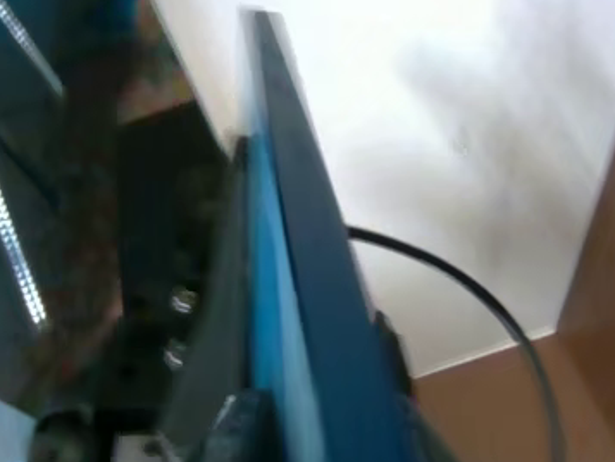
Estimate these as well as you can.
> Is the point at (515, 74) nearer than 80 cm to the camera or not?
yes
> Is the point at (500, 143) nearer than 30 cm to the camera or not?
no
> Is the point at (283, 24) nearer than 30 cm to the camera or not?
no
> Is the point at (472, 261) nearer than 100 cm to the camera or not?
yes
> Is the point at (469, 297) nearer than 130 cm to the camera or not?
yes
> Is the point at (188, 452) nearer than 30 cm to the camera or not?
yes
